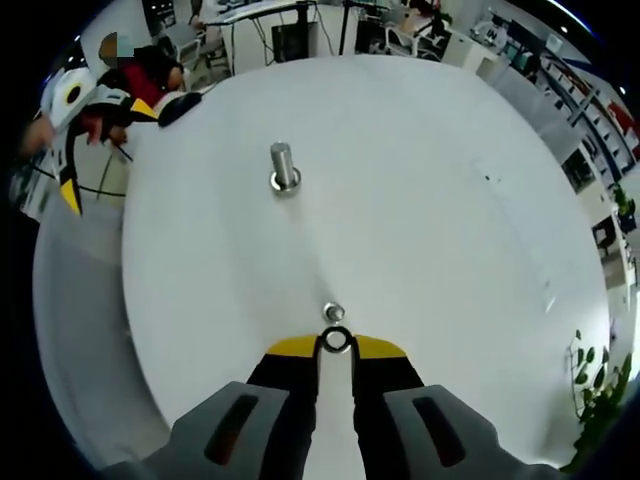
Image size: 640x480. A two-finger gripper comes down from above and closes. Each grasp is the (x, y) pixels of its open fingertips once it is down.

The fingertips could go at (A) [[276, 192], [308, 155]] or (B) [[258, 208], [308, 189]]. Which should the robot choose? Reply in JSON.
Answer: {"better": "A", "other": "misses"}

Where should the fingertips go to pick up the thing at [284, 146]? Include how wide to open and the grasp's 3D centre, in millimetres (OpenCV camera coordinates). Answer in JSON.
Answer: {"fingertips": [[260, 177], [307, 163]], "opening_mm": 51, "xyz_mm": [-45, -77, 207]}

